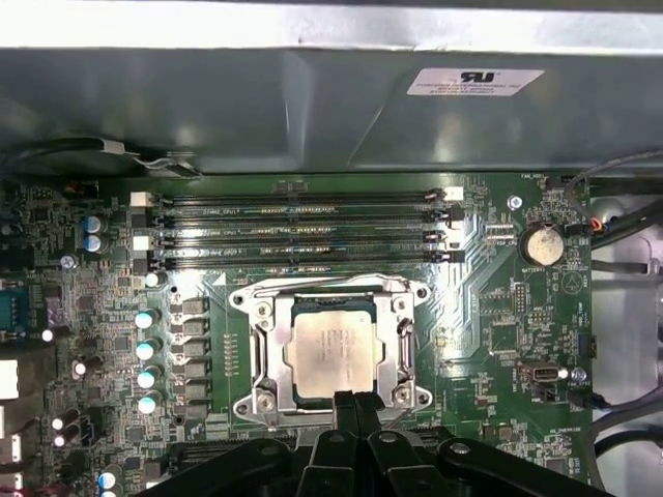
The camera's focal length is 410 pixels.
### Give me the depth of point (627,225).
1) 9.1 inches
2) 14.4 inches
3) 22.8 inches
1) 9.1 inches

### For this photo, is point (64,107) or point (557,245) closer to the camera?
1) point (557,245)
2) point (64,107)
2) point (64,107)

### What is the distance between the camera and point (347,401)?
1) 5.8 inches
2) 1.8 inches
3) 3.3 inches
1) 5.8 inches

